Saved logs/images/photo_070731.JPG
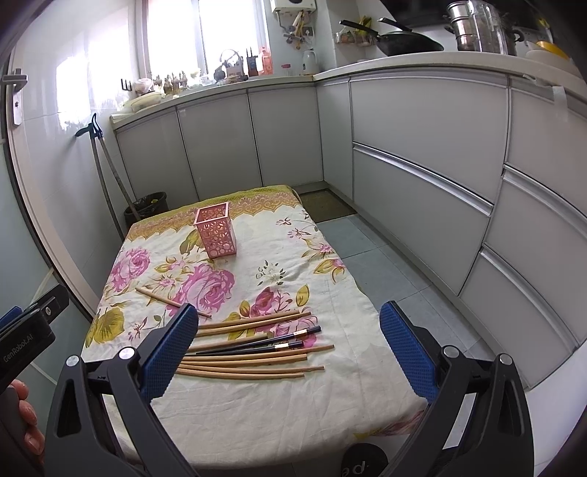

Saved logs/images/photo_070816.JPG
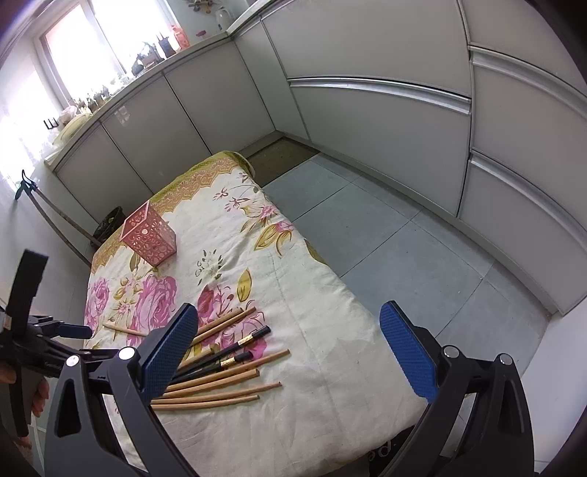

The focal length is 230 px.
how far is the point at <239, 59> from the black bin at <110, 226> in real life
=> 41.7 inches
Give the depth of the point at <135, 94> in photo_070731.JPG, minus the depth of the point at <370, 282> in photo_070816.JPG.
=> 22.6 inches
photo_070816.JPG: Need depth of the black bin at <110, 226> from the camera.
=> 31.5 inches
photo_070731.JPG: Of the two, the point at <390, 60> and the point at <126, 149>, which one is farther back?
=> the point at <126, 149>
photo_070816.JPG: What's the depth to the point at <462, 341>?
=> 14.8 inches
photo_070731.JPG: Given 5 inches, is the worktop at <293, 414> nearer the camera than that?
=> no
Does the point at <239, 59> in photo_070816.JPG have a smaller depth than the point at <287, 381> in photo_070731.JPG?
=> no
